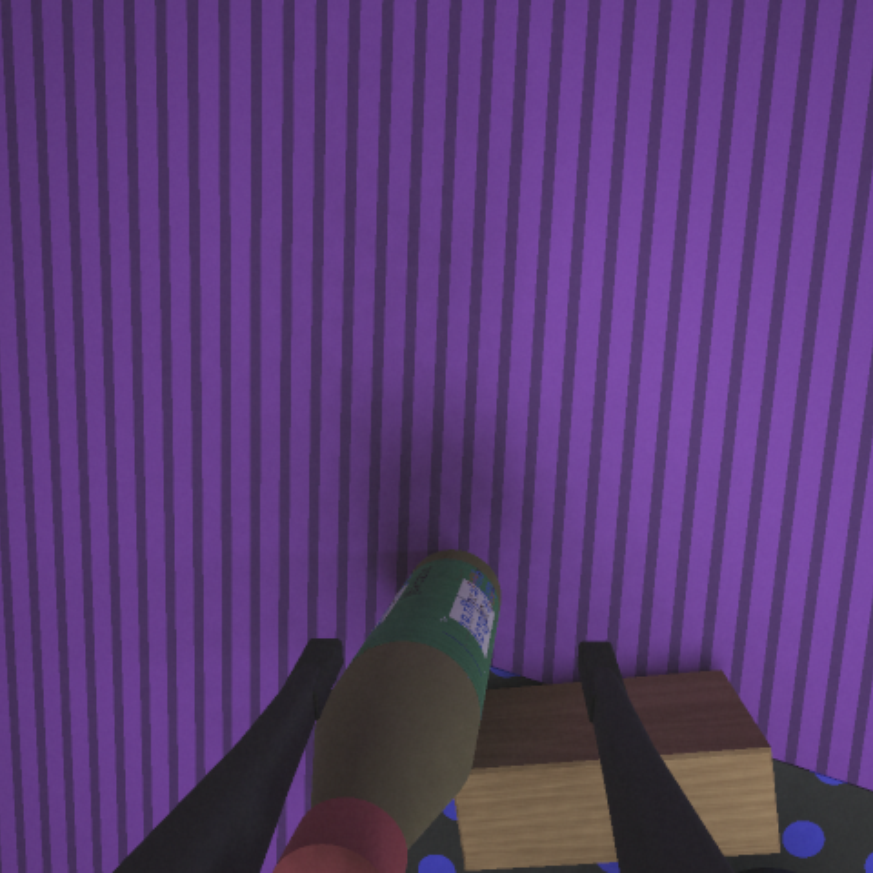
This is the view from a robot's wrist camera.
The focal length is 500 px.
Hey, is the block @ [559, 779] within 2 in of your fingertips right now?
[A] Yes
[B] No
[B]
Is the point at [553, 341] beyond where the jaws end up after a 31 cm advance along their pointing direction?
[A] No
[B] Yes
[A]
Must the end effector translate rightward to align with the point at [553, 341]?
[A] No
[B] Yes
[B]
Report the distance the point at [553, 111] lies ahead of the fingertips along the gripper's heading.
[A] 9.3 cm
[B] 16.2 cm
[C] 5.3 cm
[B]
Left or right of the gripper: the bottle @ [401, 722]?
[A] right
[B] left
[B]
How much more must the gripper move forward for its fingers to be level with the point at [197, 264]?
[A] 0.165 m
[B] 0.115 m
[A]
